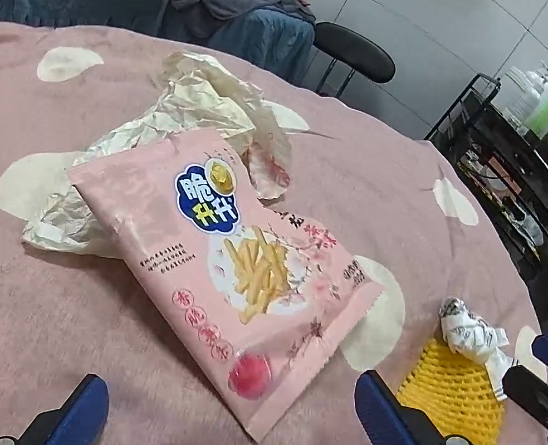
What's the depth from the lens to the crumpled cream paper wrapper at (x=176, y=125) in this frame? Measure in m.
0.194 m
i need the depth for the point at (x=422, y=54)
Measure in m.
1.079 m
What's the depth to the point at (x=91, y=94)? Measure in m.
0.233 m
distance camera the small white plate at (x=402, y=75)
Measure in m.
No small white plate visible
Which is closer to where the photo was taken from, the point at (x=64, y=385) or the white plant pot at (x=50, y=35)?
Not in the image
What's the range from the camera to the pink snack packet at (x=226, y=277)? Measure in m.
0.136 m
